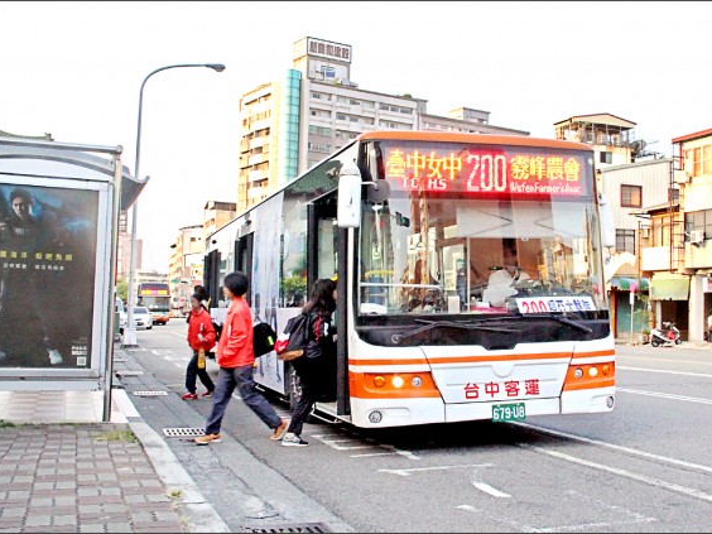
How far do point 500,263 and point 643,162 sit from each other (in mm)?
45584

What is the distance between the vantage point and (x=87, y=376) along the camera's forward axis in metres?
6.36

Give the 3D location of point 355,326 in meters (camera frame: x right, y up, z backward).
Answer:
(-0.01, -0.57, -7.15)

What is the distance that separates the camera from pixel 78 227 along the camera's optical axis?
2341 mm

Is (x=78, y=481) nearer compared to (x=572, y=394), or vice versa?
(x=78, y=481)

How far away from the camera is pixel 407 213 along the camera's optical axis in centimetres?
731

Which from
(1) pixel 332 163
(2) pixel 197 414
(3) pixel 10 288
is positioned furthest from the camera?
(2) pixel 197 414

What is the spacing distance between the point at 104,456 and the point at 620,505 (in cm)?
407

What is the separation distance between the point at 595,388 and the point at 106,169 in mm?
5437

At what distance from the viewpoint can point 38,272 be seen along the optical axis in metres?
2.07

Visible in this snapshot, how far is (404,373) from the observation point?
23.2ft

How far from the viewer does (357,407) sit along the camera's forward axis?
23.5ft

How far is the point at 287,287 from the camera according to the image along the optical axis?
9988mm

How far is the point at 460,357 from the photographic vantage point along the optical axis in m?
7.19

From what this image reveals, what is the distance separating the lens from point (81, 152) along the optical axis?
3.57m

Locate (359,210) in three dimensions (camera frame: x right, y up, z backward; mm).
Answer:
(30, 541, -7063)

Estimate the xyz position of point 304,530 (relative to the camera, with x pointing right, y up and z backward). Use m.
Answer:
(-0.34, -1.73, -4.87)

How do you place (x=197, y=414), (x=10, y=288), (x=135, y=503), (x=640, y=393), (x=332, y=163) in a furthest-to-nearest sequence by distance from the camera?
(x=640, y=393) → (x=197, y=414) → (x=332, y=163) → (x=135, y=503) → (x=10, y=288)

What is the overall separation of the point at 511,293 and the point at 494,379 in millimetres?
877

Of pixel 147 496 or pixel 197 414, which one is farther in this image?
pixel 197 414

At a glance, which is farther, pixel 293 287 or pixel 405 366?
pixel 293 287

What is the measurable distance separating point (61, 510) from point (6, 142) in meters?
2.87

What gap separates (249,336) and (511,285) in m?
2.75
